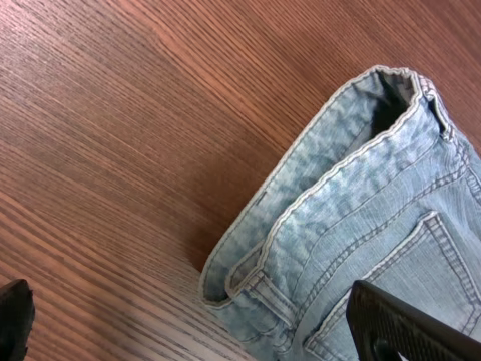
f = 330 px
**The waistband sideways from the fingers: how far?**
right 0.104 metres

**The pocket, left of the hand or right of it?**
right

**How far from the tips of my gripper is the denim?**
0.184 metres

